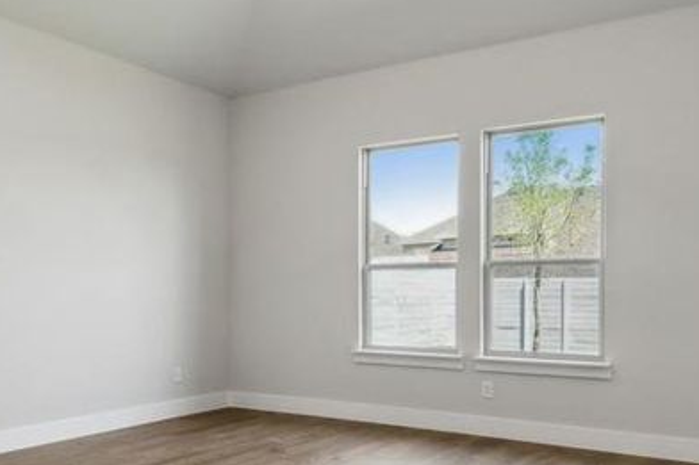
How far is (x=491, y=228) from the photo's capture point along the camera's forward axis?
5.70 meters

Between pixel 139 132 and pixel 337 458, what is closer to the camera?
pixel 337 458

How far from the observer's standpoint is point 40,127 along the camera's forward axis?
499cm

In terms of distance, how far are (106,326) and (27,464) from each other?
1.44m

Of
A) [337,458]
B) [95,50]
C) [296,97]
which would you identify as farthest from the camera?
[296,97]

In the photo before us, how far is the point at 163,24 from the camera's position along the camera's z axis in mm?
5497

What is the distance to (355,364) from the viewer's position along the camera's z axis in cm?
606

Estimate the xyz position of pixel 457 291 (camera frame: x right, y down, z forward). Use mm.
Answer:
(807, 482, 5739)

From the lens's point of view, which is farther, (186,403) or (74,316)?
(186,403)

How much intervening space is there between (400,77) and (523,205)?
4.88 ft

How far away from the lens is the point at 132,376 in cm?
562

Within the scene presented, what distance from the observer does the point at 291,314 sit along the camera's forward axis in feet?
21.0

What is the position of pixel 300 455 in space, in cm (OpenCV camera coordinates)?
(-34, 150, 465)

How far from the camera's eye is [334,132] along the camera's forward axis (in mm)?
6378

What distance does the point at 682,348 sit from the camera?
494 centimetres

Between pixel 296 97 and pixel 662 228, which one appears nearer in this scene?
pixel 662 228

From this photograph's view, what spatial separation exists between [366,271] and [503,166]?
1.41m

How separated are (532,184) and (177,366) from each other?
3286mm

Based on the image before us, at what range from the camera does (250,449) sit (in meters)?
4.76

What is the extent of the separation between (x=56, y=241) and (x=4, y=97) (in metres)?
1.08

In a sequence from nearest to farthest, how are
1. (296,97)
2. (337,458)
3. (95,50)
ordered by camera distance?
(337,458), (95,50), (296,97)

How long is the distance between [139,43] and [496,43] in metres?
2.75

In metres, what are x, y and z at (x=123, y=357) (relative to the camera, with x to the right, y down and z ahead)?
(-1.87, 1.03, 5.55)
